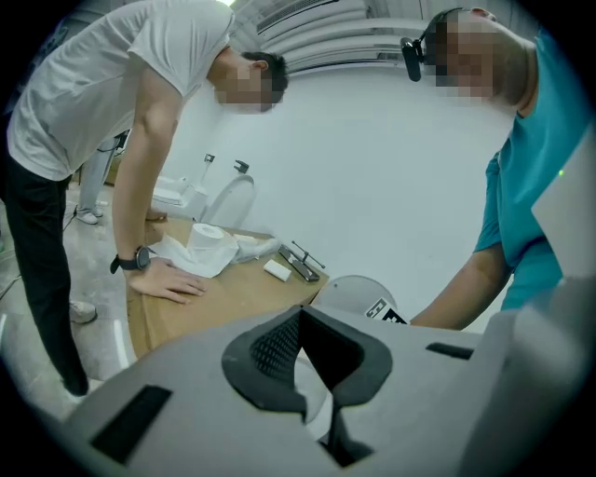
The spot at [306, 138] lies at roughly 1068 millimeters from the camera.
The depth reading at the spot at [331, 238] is 861 millimeters.
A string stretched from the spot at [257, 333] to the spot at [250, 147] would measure 1902 millimeters.
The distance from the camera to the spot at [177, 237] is 407 millimeters.
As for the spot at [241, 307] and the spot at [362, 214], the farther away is the spot at [362, 214].
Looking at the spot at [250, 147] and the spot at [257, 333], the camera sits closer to the spot at [257, 333].
